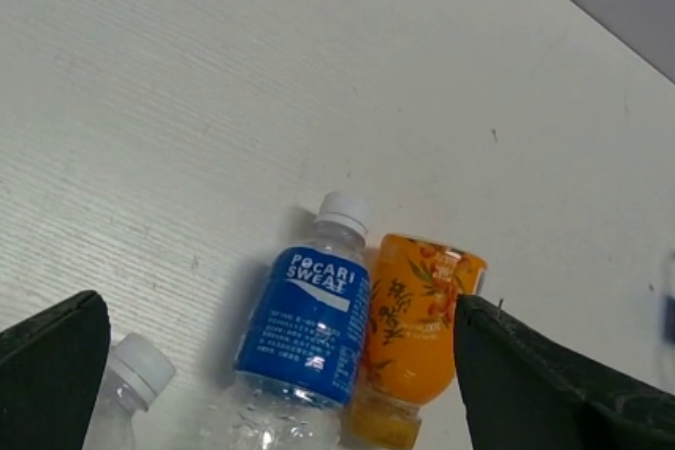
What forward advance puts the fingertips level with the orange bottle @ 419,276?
0.117m

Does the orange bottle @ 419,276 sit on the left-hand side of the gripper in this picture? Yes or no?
No

